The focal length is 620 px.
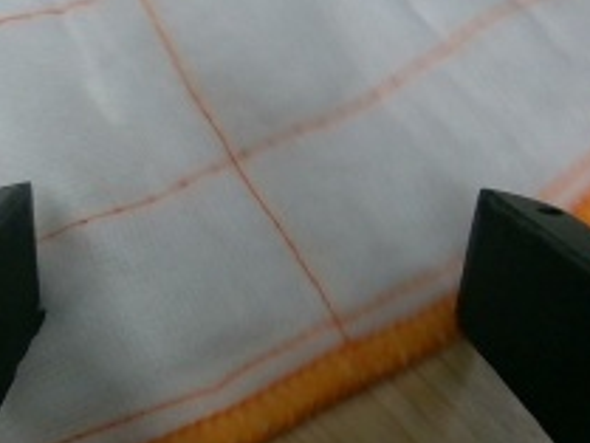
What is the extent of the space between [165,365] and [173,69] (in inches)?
2.29

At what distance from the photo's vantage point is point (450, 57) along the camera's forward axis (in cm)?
13.3

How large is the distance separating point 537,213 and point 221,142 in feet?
0.184

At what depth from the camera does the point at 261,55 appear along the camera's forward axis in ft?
0.410

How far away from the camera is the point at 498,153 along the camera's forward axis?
4.97 inches

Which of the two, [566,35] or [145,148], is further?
[566,35]

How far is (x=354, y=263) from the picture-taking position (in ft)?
0.370

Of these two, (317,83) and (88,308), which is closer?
(88,308)

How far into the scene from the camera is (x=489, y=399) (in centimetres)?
10.9

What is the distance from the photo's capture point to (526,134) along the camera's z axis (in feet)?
0.423

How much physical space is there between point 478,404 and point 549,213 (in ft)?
0.123

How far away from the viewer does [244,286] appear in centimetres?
10.7

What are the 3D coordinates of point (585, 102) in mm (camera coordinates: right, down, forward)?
(57, -24, 134)

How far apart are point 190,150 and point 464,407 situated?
65 mm

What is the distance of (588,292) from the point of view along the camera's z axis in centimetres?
7.4

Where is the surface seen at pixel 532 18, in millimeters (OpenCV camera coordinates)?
(50, -44, 140)
